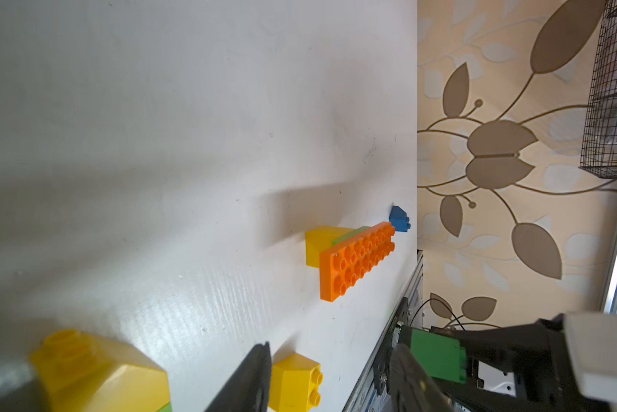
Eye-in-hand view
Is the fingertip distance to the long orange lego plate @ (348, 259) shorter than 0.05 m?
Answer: Nope.
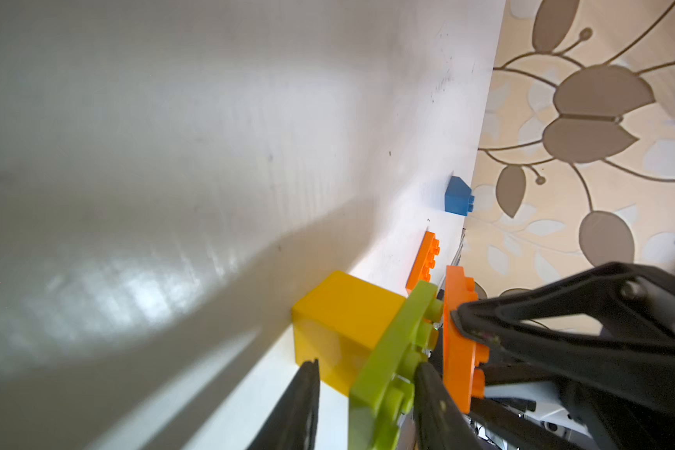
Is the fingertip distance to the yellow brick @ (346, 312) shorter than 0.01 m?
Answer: Nope.
